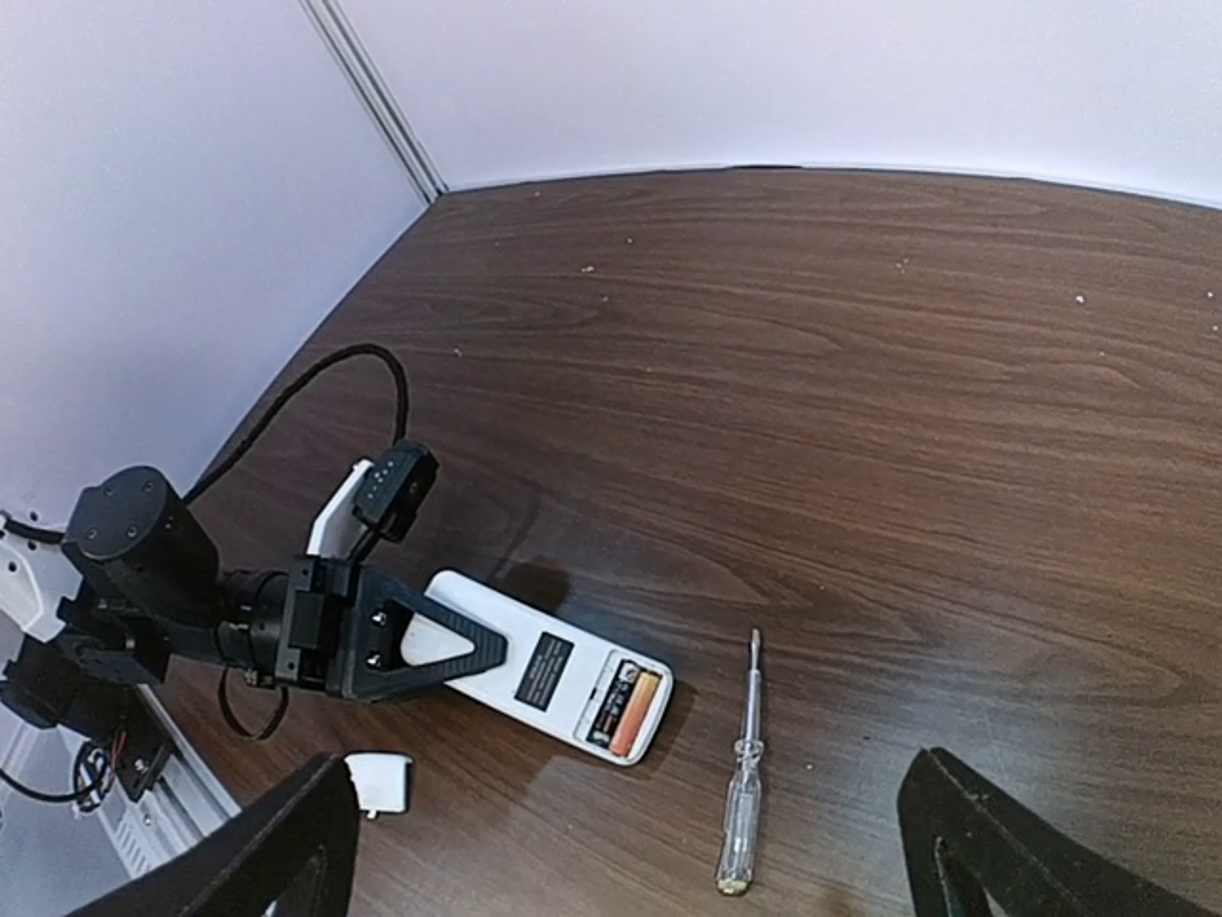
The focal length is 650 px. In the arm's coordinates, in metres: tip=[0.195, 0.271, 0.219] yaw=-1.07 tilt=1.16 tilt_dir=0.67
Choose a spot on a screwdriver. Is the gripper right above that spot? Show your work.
Screwdriver: at (736, 868)
Where the gripper would land: (801, 865)
Error right in the picture ≈ -0.028 m
Error up in the picture ≈ 0.001 m
Picture right, in the arm's axes = (cos(yaw), sin(yaw)) = (cos(-1.07), sin(-1.07)) = (0.480, -0.877)
Picture up, in the arm's axes = (-sin(yaw), cos(yaw)) = (0.877, 0.480)
Move = error right × picture right + error up × picture up = -0.028 × (0.480, -0.877) + 0.001 × (0.877, 0.480) = (-0.013, 0.025) m
Goal = tip + move = (0.195, 0.271) + (-0.013, 0.025) = (0.182, 0.296) m
Length of the move = √((-0.013)² + 0.025²) = 0.028 m
Lined up (within 0.02 m)? 0.028 ≥ 0.02, so no
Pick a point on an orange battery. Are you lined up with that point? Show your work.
Orange battery: at (646, 686)
Where the gripper would land: (801, 865)
Error right in the picture ≈ -0.063 m
Error up in the picture ≈ 0.094 m
Picture right, in the arm's axes = (cos(yaw), sin(yaw)) = (cos(-1.07), sin(-1.07)) = (0.480, -0.877)
Picture up, in the arm's axes = (-sin(yaw), cos(yaw)) = (0.877, 0.480)
Move = error right × picture right + error up × picture up = -0.063 × (0.480, -0.877) + 0.094 × (0.877, 0.480) = (0.052, 0.100) m
Goal = tip + move = (0.195, 0.271) + (0.052, 0.100) = (0.247, 0.371) m
Length of the move = √(0.052² + 0.100²) = 0.113 m
Lined up (within 0.02 m)? 0.113 ≥ 0.02, so no
